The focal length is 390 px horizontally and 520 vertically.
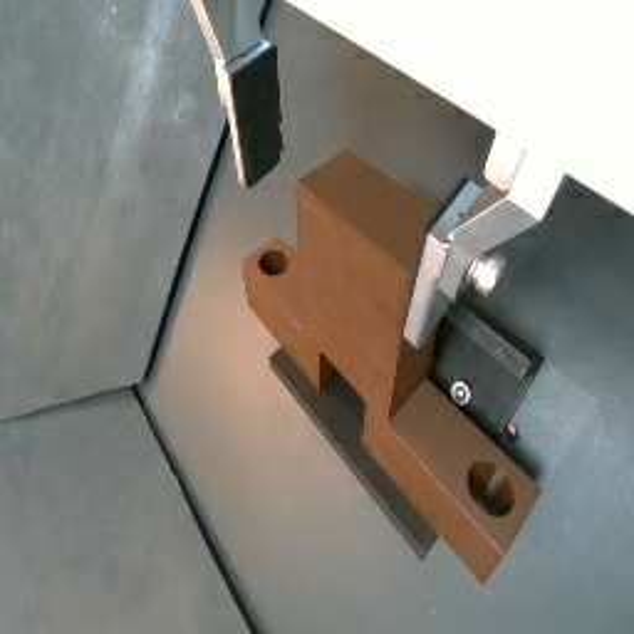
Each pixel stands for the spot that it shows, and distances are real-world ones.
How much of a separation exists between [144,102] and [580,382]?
331 mm

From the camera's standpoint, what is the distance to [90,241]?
34.0cm

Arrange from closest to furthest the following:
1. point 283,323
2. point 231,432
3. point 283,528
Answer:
point 283,323 < point 283,528 < point 231,432

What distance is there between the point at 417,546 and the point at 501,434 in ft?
0.194

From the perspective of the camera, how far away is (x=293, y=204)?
0.283 metres

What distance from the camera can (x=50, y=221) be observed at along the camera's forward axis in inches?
13.18

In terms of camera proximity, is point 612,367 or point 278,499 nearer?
point 612,367

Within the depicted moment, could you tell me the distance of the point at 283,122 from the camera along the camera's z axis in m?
0.291

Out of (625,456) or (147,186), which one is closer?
(625,456)

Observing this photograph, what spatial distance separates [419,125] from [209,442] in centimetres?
24.4

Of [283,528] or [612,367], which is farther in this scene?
[283,528]

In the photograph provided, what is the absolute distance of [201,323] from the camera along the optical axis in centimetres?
33.9

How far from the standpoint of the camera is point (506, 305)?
0.645ft

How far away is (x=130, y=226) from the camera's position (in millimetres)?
338

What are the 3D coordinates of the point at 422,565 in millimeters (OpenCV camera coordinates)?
(63, 106, 216)

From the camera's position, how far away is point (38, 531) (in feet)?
1.073

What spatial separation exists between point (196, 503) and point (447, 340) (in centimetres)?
24.1

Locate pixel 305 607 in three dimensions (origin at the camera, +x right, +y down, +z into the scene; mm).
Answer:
(-3, 149, 262)

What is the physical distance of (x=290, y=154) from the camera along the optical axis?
0.286m

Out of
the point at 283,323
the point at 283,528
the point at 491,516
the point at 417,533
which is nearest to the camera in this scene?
the point at 491,516

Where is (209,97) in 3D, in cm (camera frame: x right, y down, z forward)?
(-8.2, -13.4, 31.4)

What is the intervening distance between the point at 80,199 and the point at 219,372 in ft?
0.543

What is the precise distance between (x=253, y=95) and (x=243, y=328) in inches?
7.13
